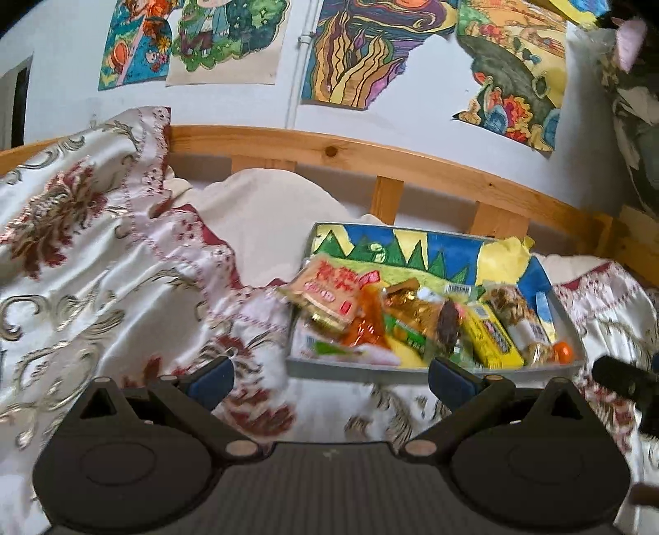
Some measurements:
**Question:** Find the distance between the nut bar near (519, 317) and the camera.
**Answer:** It's about 12.3 inches away.

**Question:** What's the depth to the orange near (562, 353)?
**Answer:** That's 10.9 inches.

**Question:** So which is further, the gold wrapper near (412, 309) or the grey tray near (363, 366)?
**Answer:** The gold wrapper, I'd say.

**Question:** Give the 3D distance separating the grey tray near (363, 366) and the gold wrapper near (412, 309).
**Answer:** Straight line: 4.3 inches.

